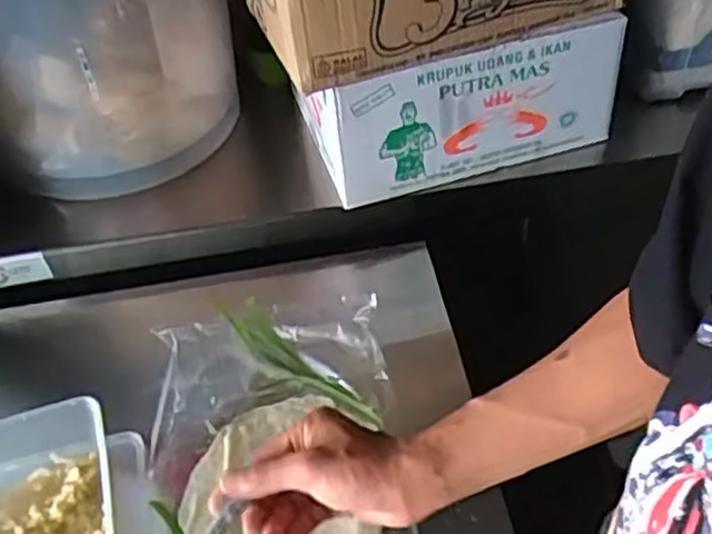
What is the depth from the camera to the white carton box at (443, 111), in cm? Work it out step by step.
Edges: (318, 151), (619, 77)
True span parallel to the image plane ≈ 39.1 cm
Apparent span = √((619 − 318)² + (151 − 77)²) = 310 px
Focal length ≈ 760 px
Depth = focal length × true span ÷ apparent span = 760 × 39.1 ÷ 310 = 95.9 cm
